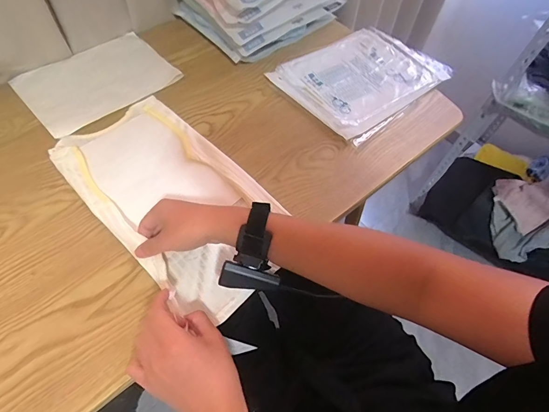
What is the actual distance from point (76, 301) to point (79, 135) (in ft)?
0.929

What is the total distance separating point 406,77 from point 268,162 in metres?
0.345

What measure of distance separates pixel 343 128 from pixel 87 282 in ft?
1.475

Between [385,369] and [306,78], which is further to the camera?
[306,78]

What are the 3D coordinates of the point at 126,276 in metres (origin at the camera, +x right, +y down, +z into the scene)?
(-0.192, 0.091, 0.436)

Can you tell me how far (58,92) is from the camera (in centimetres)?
61.8

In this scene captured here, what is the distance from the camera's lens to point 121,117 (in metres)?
0.581

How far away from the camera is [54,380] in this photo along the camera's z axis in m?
0.369

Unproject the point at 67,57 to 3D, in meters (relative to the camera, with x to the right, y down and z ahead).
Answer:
(-0.415, -0.299, 0.672)

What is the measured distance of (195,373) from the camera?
31.5cm

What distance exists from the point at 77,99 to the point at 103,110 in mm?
63

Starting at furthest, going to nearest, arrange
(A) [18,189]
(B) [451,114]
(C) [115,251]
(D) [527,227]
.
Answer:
(D) [527,227] > (B) [451,114] > (A) [18,189] > (C) [115,251]

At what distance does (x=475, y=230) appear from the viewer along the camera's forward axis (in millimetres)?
1175

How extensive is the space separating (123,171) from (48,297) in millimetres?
200

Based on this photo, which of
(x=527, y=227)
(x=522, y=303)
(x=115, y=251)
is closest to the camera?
(x=522, y=303)

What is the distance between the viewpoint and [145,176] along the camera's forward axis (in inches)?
20.32

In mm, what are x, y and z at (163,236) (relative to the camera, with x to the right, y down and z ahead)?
(-132, 37, 397)

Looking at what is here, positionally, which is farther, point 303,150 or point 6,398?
point 303,150

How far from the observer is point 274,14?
0.618 meters

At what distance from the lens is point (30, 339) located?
1.283 feet

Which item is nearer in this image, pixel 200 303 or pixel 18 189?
pixel 200 303

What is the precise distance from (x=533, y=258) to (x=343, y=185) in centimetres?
95.3

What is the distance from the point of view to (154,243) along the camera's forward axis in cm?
40.9
